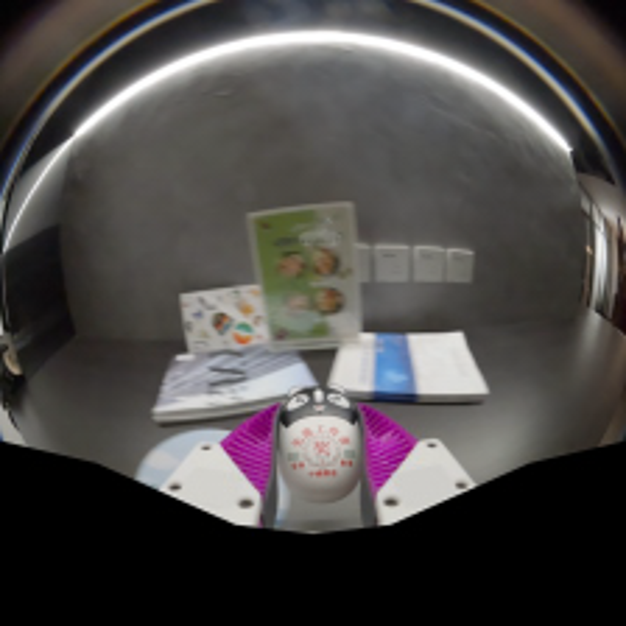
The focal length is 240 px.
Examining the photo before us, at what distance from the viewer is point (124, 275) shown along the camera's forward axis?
0.566 metres

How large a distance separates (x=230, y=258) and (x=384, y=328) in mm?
430

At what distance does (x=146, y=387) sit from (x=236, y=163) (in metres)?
0.554

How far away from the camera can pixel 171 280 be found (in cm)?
57.7

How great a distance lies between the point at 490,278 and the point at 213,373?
0.772 meters

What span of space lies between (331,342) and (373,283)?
17.7cm

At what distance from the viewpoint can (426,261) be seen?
56.2cm

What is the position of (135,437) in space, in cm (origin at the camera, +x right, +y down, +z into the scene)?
(-30.4, 21.4, 28.7)

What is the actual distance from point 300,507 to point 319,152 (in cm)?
65.3

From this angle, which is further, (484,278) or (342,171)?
(484,278)

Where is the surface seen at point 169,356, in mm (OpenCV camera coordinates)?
(-381, 116, 557)

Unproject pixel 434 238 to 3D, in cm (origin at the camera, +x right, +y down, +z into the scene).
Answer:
(30.7, -18.6, 54.6)

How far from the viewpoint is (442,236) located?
0.543m

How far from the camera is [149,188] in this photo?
19.17 inches

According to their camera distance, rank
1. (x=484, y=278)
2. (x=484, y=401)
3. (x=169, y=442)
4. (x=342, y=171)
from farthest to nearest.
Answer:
(x=484, y=278) → (x=342, y=171) → (x=484, y=401) → (x=169, y=442)

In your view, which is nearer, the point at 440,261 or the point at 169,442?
the point at 169,442

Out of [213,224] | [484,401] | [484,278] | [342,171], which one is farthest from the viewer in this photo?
[484,278]

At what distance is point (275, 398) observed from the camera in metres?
0.384

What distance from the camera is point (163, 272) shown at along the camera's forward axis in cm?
56.9

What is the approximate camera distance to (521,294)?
592mm

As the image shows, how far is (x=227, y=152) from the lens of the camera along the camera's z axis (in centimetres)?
47.0

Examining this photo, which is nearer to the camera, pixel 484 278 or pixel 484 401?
pixel 484 401

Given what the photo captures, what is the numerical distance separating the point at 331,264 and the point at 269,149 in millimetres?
315
